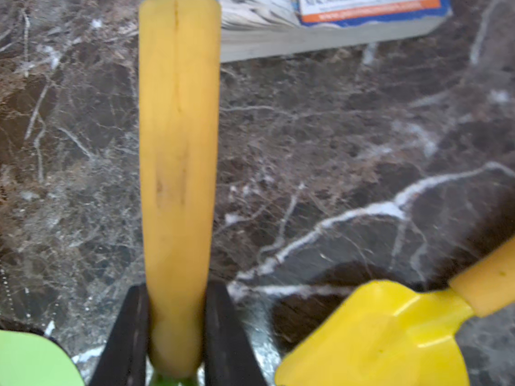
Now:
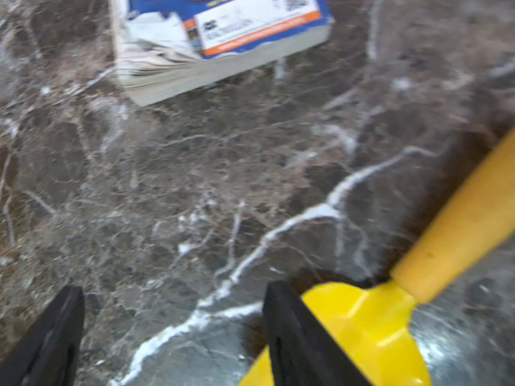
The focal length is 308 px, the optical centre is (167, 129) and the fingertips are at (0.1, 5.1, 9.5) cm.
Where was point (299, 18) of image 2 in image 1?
[415, 2]
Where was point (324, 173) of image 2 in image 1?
[396, 172]
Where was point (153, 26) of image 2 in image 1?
out of view
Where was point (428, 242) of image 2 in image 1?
[501, 260]
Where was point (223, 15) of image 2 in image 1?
out of view
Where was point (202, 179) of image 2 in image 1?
[262, 153]
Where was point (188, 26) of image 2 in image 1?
out of view
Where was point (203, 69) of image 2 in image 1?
[294, 37]
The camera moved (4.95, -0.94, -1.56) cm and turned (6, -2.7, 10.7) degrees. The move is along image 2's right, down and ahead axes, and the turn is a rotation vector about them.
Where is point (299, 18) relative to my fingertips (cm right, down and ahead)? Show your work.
Match in image 1: (415, 2)
Lens distortion: small
Without the rotation = (415, 2) rotated by (-6, 2.7, -10.7) degrees = (403, -10)
Parallax in x = 403 - 299 = 104 px
Pixels from centre = 403 - 167 = 236 px
Depth = (focal length × move right - pixels from centre × move ahead) / parallax = (308 × 4.95 - 236 × (-1.56)) / 104 = (1524.6 - (-368.16)) / 104 = 1892.76 / 104 = 18.2 cm
Right of the camera ≈ 7.8 cm
Down from the camera ≈ -6.1 cm
Offset = (right, down, depth) - fingertips = (7.8, -6.1, 18.2) - (0.1, 5.1, 9.5) = (7.7, -11.2, 8.7) cm
Would closing now pinch that exact spot? no
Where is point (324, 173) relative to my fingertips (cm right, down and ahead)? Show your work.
Match in image 1: (396, 172)
Lens distortion: small
Without the rotation = (396, 172) rotated by (-6, 2.7, -10.7) degrees = (430, 160)
Parallax in x = 430 - 324 = 106 px
Pixels from centre = 430 - 167 = 263 px
Depth = (focal length × move right - pixels from centre × move ahead) / parallax = (308 × 4.95 - 263 × (-1.56)) / 106 = (1524.6 - (-410.28)) / 106 = 1934.88 / 106 = 18.3 cm
Right of the camera = (x - centre x) × depth / focal length = (324 - 167) × 18.3 / 308 = 9.3 cm
Down from the camera = (y - centre y) × depth / focal length = (173 - 129) × 18.3 / 308 = 2.6 cm
Offset = (right, down, depth) - fingertips = (9.3, 2.6, 18.3) - (0.1, 5.1, 9.5) = (9.2, -2.5, 8.8) cm
Would closing now pinch that exact spot? no
